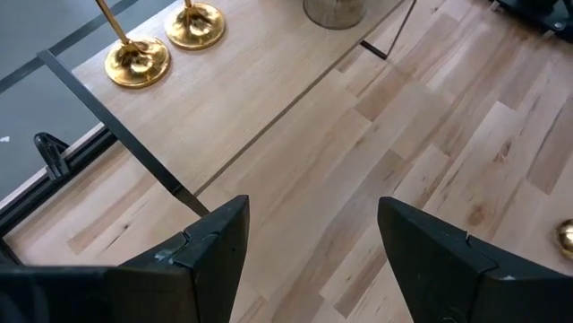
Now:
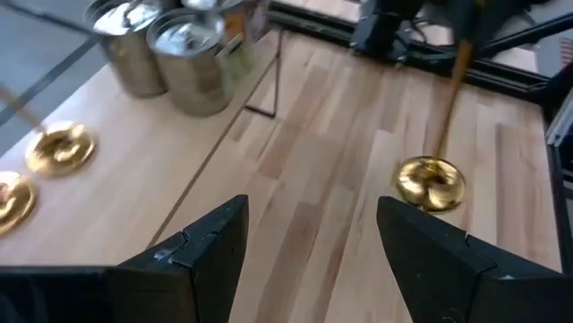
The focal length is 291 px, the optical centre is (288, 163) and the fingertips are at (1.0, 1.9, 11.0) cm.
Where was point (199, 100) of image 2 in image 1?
[334, 4]
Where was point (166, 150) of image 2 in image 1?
[283, 56]
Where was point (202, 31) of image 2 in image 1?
out of view
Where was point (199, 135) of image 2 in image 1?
[322, 47]
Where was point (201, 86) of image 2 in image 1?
out of view
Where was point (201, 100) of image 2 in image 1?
[336, 7]
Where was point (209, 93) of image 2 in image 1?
[346, 3]
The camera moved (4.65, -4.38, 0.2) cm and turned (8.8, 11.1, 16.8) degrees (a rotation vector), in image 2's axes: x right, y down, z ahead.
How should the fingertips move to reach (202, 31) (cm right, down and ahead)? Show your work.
Match in image 1: out of view, so can't triangulate
Estimated depth ≈ 29.5 cm
Right of the camera = (x - centre x) × depth / focal length = (202 - 288) × 29.5 / 291 = -8.7 cm
Down from the camera = (y - centre y) × depth / focal length = (31 - 163) × 29.5 / 291 = -13.4 cm
From the fingertips = (right, down, depth) - fingertips = (-8.7, -13.4, 29.5) - (1.0, 1.9, 11.0) = (-9.7, -15.3, 18.5) cm
Is that point where the fingertips would close? no
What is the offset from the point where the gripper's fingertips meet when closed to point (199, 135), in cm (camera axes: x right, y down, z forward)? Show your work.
Match in image 1: (322, 47)
Lens distortion: small
With the camera's turn undone = (322, 47) rotated by (-8.8, -11.1, -16.8) degrees = (239, 99)
Disparity in x = 239 - 199 = 40 px
Pixels from centre = 239 - 288 = -49 px
Depth = (focal length × move right - pixels from centre × move ahead) / disparity = (291 × 4.65 - (-49) × 0.2) / 40 = (1353.15 - (-9.8)) / 40 = 1362.95 / 40 = 34.1 cm
Right of the camera = (x - centre x) × depth / focal length = (199 - 288) × 34.1 / 291 = -10.4 cm
Down from the camera = (y - centre y) × depth / focal length = (135 - 163) × 34.1 / 291 = -3.3 cm
From the fingertips = (right, down, depth) - fingertips = (-10.4, -3.3, 34.1) - (1.0, 1.9, 11.0) = (-11.4, -5.2, 23.1) cm
Is that point where the fingertips would close? no
